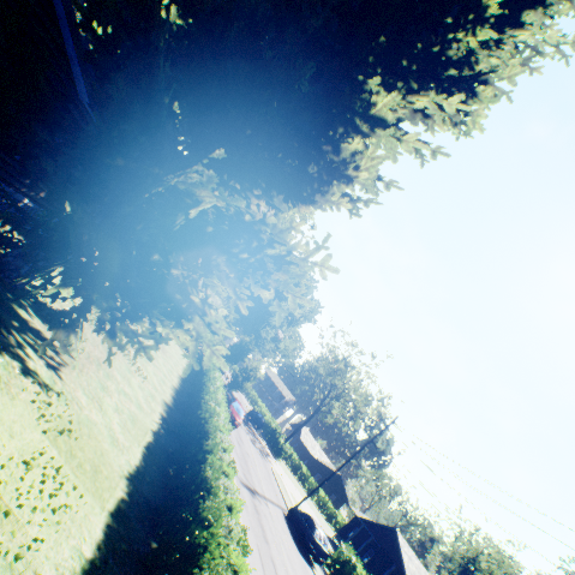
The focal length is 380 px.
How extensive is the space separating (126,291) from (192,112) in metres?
5.22

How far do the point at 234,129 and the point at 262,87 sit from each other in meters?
1.35

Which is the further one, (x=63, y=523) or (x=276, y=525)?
(x=276, y=525)

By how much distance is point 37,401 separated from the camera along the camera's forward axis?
8291 mm

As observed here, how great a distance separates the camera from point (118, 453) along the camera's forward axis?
10.1 m

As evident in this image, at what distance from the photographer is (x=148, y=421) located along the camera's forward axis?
14.0 metres

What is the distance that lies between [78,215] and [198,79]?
519 centimetres

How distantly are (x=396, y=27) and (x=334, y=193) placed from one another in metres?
5.10

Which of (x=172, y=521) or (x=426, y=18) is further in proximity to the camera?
(x=426, y=18)

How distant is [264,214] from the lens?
385 inches

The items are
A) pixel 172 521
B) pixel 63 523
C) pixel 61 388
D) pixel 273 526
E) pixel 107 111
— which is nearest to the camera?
pixel 63 523

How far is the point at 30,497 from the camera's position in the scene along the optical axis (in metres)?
6.27

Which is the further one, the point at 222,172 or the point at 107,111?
the point at 222,172

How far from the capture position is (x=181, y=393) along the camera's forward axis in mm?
23065

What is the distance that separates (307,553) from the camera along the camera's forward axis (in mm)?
25615

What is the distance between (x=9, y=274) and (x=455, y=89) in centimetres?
1553

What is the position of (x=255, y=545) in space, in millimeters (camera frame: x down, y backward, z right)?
(10659, -16003, -1299)

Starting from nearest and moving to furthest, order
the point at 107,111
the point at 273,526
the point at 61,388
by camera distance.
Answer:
the point at 107,111
the point at 61,388
the point at 273,526

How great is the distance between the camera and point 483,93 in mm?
13034

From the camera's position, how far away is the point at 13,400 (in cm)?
756

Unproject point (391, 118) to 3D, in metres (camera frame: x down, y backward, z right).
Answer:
(-4.38, -9.80, 2.72)

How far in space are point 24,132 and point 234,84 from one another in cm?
534

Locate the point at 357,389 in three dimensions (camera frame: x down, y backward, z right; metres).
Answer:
(18.17, -68.10, 12.57)
